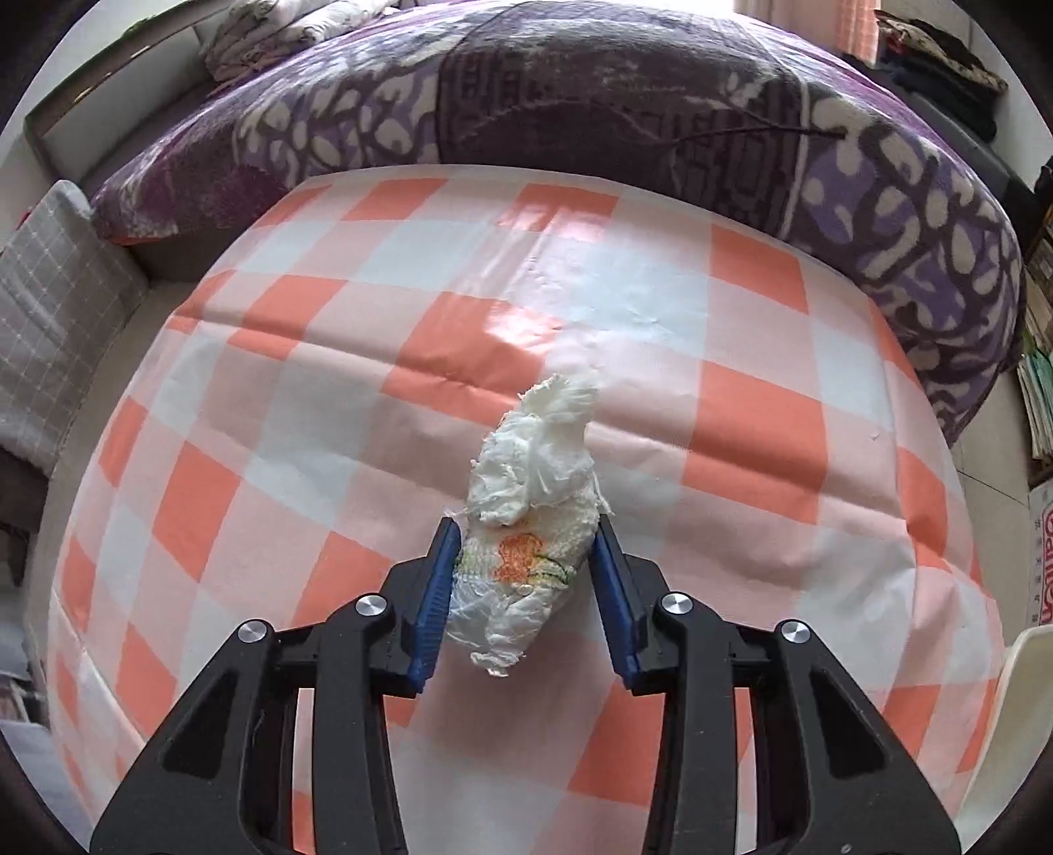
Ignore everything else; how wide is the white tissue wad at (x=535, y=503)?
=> The real-world width of the white tissue wad at (x=535, y=503) is close to 3.5 centimeters.
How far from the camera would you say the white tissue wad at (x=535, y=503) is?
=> The camera is separated from the white tissue wad at (x=535, y=503) by 10.6 centimeters.
